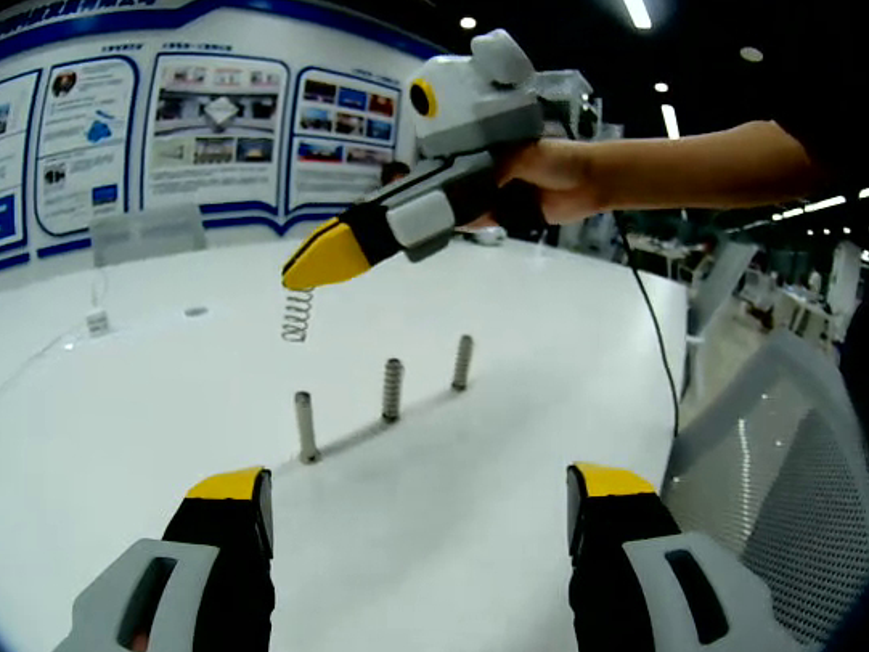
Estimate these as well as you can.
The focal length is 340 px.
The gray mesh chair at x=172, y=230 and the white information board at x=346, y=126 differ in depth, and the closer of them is the gray mesh chair.
